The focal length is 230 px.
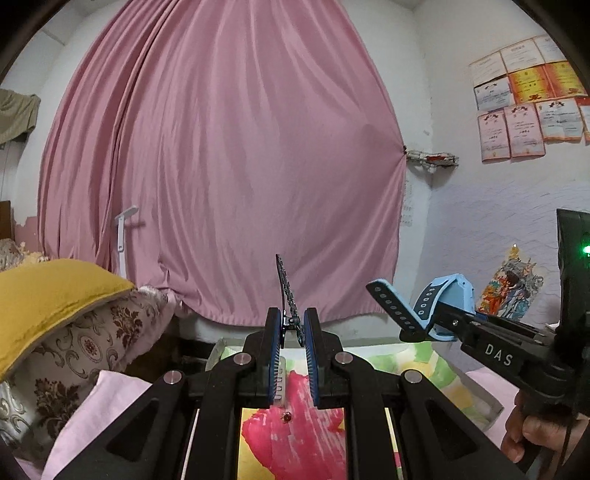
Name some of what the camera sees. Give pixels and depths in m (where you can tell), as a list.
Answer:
- grey tray (476, 391)
- yellow cushion (48, 295)
- thin black hair clip (285, 292)
- small red-stone earring (287, 416): 0.201 m
- pink curtain (229, 165): 1.018 m

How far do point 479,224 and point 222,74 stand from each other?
1.527 meters

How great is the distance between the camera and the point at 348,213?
3.677 feet

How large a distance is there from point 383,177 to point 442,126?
0.593m

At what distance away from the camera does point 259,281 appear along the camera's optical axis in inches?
45.49

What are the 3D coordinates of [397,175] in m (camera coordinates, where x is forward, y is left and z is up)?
(1.118, -0.591, 0.457)

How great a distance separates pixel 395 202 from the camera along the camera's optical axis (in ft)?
3.740

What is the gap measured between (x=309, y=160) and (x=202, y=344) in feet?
3.854

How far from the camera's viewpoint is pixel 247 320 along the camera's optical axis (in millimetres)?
1166

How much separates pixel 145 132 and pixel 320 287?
1.298m

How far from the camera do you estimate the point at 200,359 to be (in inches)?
47.84

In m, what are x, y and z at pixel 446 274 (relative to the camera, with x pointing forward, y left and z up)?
(1.039, -0.846, -0.090)

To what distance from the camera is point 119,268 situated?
3.201ft

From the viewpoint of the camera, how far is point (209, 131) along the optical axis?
96.1cm

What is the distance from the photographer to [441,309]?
13.4 cm

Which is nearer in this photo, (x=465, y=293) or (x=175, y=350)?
(x=465, y=293)

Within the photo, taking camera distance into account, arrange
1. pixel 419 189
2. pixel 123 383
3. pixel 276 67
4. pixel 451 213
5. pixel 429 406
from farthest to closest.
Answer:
pixel 419 189 → pixel 451 213 → pixel 276 67 → pixel 123 383 → pixel 429 406

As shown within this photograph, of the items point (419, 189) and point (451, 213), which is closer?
point (451, 213)
